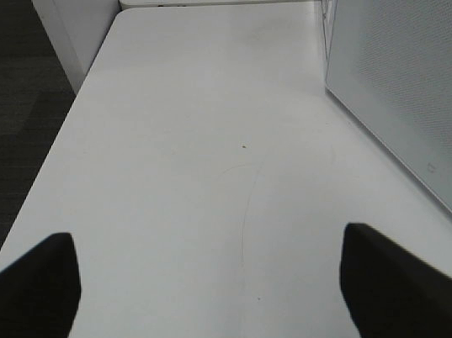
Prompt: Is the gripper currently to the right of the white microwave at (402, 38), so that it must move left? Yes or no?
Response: No.

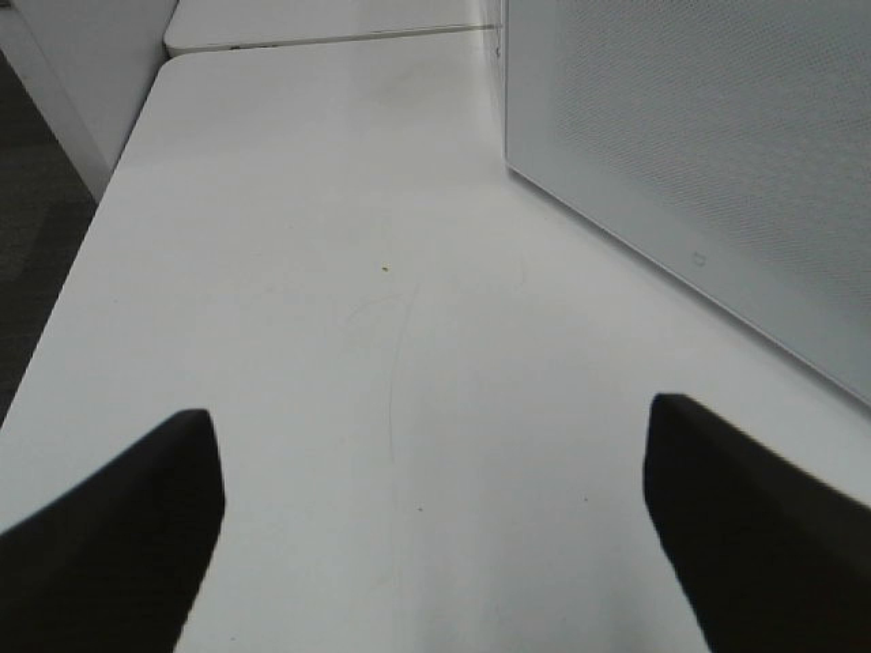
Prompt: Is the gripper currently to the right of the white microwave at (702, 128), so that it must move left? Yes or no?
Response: No.

